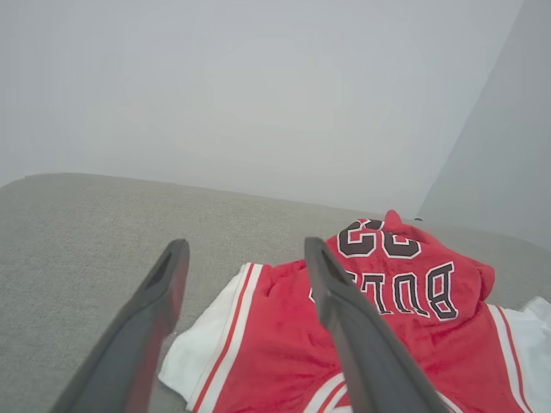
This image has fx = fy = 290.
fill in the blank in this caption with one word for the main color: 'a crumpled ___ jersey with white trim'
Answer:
red
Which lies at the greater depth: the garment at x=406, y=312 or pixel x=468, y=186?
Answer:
Pixel x=468, y=186
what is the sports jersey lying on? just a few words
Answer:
a plain grey surface
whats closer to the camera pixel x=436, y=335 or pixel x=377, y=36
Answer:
Pixel x=436, y=335
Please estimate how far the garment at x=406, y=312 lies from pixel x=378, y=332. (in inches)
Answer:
10.0 inches
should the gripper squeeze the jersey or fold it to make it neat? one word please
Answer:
fold
